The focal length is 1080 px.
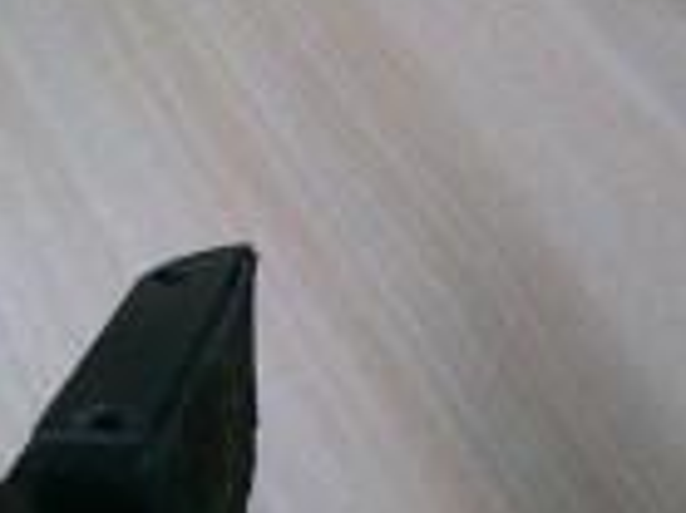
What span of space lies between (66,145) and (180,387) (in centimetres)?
11.4

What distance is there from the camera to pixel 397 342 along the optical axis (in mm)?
163

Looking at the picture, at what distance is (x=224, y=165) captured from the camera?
0.581ft

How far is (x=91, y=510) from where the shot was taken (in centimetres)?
7.2

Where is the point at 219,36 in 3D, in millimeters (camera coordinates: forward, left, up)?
(184, 21, 37)

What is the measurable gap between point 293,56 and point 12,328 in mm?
64

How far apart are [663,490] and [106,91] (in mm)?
111

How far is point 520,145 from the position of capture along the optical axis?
16.7cm

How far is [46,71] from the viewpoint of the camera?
18.9 cm

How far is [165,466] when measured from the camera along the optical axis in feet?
0.24

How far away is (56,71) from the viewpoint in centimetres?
18.9

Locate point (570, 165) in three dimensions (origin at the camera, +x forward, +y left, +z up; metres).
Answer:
(0.164, -0.035, 0.014)

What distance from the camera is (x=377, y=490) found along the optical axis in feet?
0.52

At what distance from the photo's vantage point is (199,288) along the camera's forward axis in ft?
0.31

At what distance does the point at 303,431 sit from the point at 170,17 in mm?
76

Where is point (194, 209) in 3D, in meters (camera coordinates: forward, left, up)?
(0.176, 0.024, 0.008)

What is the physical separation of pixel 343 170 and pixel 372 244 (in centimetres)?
1.4
